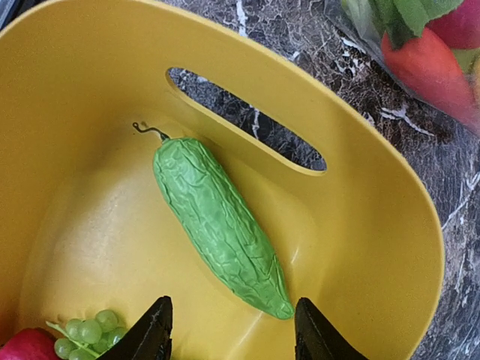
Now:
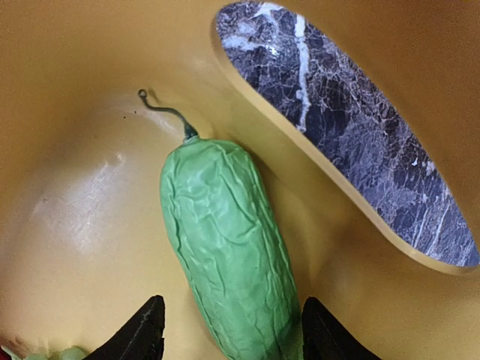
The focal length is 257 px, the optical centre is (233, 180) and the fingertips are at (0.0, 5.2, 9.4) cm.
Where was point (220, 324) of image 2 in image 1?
[205, 246]
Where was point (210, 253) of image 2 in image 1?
[185, 196]
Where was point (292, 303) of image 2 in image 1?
[252, 226]
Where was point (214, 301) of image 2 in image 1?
[196, 230]
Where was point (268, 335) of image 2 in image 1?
[238, 250]
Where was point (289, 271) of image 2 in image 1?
[242, 205]
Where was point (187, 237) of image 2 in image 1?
[172, 192]
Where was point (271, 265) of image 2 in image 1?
[223, 197]
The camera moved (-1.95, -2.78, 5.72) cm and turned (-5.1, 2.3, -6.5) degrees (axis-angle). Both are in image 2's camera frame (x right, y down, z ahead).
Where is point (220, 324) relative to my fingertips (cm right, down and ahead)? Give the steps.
In image 1: (205, 246)
Lens distortion: too large to triangulate
Depth: about 8.2 cm
Right of the camera: about -0.4 cm
Down from the camera: about 5.1 cm
Offset = (right, down, depth) - fingertips = (-0.4, 5.1, 8.2) - (0.0, 5.2, 9.4) = (-0.4, -0.1, -1.2) cm
Between the fingers? yes
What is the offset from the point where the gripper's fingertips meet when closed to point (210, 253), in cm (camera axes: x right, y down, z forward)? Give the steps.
In image 1: (185, 196)
Lens distortion: small
With the camera's turn undone = (185, 196) rotated by (5.1, -2.3, 6.5) degrees = (174, 167)
Disparity in y = 167 - 253 = -86 px
Pixels from centre = 167 - 180 = -13 px
Depth = (focal length * move down - pixels from centre * move ahead) / disparity = (257 * (-2.78) - (-13) * 5.72) / (-86) = (-714.46 - (-74.36)) / (-86) = -640.1 / (-86) = 7.4 cm
Right of the camera = (x - centre x) * depth / focal length = (210 - 233) * 7.4 / 257 = -0.7 cm
Down from the camera = (y - centre y) * depth / focal length = (253 - 180) * 7.4 / 257 = 2.1 cm
Offset = (right, down, depth) - fingertips = (-0.7, 2.1, 7.4) - (0.0, 5.2, 9.4) = (-0.7, -3.1, -2.0) cm
Between the fingers? no
